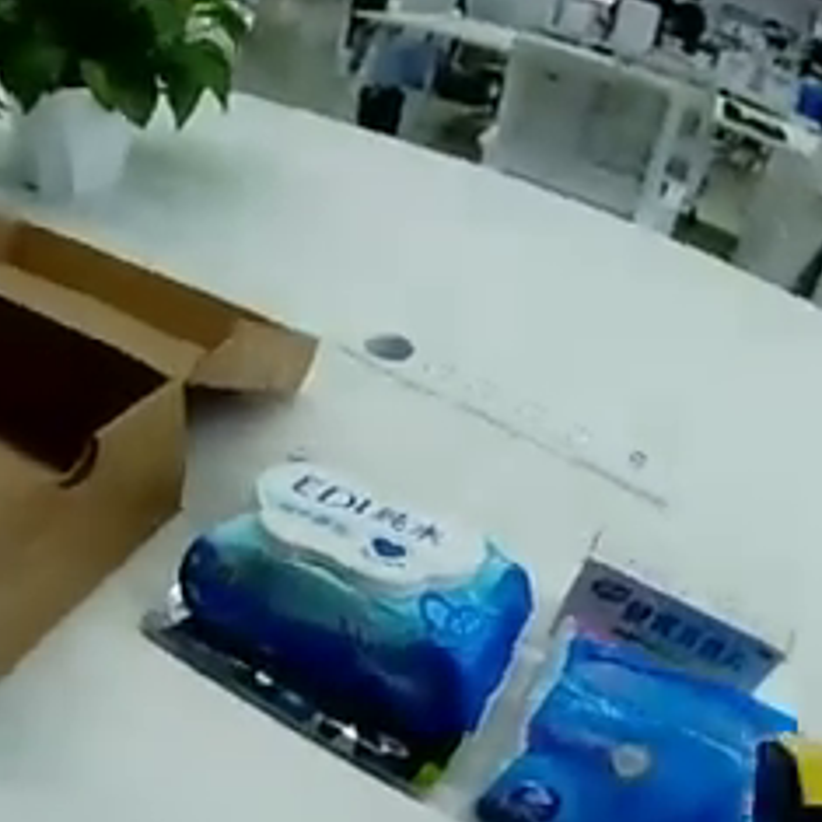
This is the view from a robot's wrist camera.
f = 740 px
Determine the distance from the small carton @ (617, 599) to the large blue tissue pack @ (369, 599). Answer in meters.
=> 0.132 meters or so.
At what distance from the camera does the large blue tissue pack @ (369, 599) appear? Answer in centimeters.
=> The camera is 29.4 centimeters from the large blue tissue pack @ (369, 599).
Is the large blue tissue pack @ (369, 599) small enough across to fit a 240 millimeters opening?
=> Yep
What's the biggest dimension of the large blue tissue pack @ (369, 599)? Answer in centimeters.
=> My estimate is 14.4 centimeters.
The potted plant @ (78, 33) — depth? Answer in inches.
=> Somewhere near 25.2 inches.
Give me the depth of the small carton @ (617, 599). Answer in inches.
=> It's 13.2 inches away.
